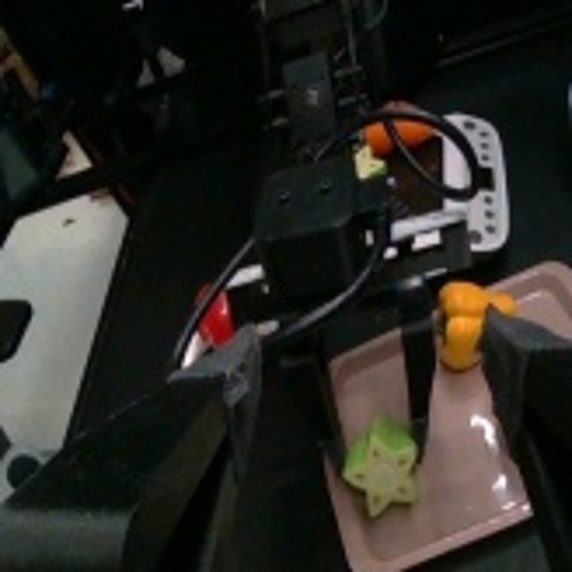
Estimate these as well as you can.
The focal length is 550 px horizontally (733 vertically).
Operator: Where along the depth axis is point <319, 371>, counting from the camera?
1: 14.1 cm 2: 3.1 cm 3: 30.0 cm 4: 6.6 cm
Robot: 3
Operator: Out of point <354, 256> and point <291, 416>, which one is the farther away?
1: point <291, 416> 2: point <354, 256>
Robot: 1
Operator: What's the depth to point <308, 148>?
1: 30.2 cm 2: 61.8 cm
Robot: 1
Operator: which is deeper point <399, 388> or point <287, 266>
1: point <399, 388> 2: point <287, 266>
Robot: 1
Operator: How far from the camera would you say point <329, 211> is?
1: 44.7 cm 2: 82.2 cm 3: 24.3 cm
Robot: 3
Operator: distance from point <308, 148> to point <287, 266>?
1: 4.6 cm 2: 17.8 cm 3: 7.2 cm 4: 11.4 cm
Robot: 3
